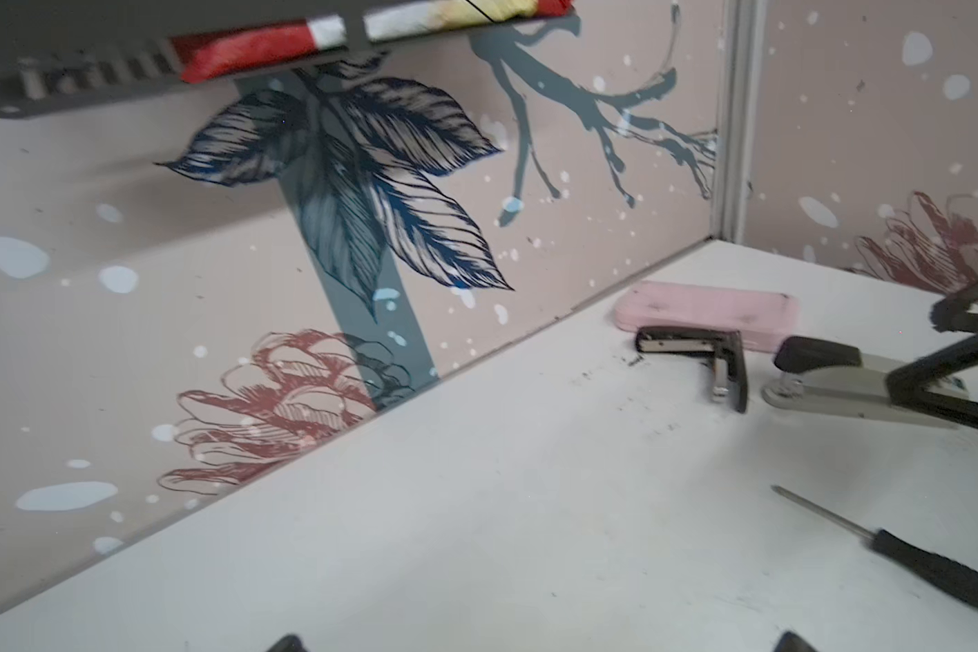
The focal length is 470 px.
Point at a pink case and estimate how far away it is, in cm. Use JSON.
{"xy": [760, 315], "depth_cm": 52.3}
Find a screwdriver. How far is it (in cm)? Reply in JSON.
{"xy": [963, 582], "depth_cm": 28.9}
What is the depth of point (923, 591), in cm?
30.0
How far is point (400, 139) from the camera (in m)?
0.496
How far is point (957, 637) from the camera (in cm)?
27.6
